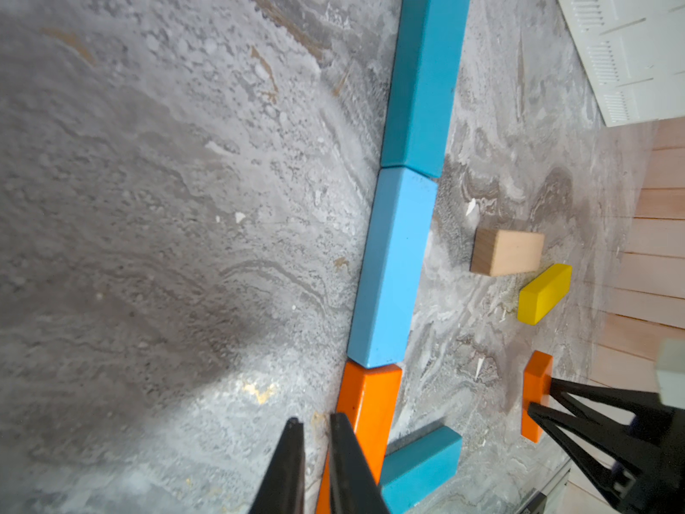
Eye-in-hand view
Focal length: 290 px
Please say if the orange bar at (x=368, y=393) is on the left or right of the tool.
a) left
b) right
b
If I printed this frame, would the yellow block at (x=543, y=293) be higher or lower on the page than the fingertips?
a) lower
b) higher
b
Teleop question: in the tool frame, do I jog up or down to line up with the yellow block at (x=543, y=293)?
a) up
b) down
b
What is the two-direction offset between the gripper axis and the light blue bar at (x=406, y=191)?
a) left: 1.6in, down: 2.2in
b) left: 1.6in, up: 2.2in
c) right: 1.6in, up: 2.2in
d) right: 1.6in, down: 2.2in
c
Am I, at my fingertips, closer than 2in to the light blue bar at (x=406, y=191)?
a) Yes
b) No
b
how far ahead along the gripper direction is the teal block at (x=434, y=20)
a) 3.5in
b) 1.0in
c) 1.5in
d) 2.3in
a
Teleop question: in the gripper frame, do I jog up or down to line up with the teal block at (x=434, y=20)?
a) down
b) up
b
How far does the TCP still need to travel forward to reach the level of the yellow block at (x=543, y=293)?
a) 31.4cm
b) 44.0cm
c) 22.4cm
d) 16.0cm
d
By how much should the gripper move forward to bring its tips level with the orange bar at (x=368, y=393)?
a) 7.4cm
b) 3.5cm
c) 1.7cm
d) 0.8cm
b
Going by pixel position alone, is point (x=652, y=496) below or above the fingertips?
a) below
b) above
a
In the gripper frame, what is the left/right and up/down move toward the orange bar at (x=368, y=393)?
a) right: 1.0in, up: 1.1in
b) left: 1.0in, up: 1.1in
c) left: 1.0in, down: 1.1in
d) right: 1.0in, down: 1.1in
d
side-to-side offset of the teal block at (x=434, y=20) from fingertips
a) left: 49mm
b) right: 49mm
b
